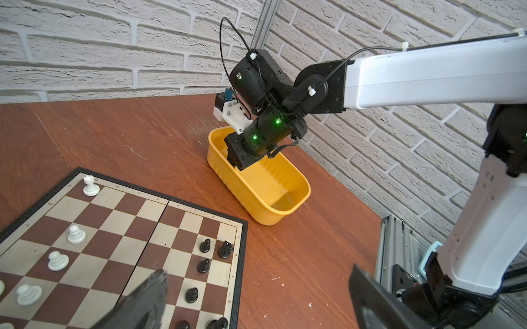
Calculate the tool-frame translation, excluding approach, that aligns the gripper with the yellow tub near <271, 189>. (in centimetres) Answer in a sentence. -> To line the gripper up with the yellow tub near <271, 189> in its own frame, it should move 3.8 cm right and 16.3 cm down.
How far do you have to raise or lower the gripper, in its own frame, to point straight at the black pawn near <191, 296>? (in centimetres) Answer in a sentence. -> The gripper's vertical error to the black pawn near <191, 296>, expressed in its own frame, is 15.1 cm down.
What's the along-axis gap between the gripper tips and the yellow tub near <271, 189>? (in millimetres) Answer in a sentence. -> Along where the gripper points, the separation between its tips and the yellow tub near <271, 189> is 344 mm.
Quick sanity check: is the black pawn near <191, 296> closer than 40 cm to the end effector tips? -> Yes.
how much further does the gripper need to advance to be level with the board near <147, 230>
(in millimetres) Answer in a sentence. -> The gripper's remaining advance to be level with the board near <147, 230> is 150 mm.
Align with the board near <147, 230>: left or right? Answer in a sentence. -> To bring the tool in line with the board near <147, 230>, nudge it left.
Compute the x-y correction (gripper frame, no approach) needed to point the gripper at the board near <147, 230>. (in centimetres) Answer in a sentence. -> Aligning the claw with the board near <147, 230> in the gripper frame takes 16.4 cm left and 10.8 cm down.
